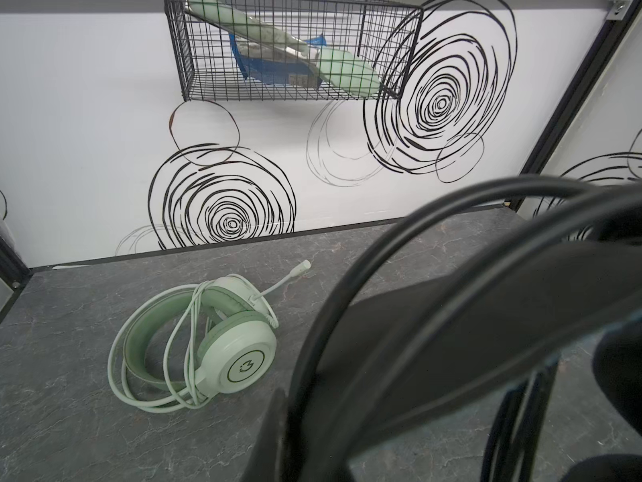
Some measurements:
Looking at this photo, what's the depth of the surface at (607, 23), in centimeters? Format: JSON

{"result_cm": 57.3}

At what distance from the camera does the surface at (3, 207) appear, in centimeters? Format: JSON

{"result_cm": 44.7}

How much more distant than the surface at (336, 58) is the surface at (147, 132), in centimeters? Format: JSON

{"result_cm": 14.8}

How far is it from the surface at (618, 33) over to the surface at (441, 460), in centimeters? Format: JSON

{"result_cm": 78.0}

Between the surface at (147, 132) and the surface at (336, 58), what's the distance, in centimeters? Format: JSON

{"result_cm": 35.8}

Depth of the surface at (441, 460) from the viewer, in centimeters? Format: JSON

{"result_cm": 32.9}

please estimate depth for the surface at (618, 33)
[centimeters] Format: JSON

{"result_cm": 57.1}

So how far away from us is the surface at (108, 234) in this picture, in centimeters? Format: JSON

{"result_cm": 52.9}

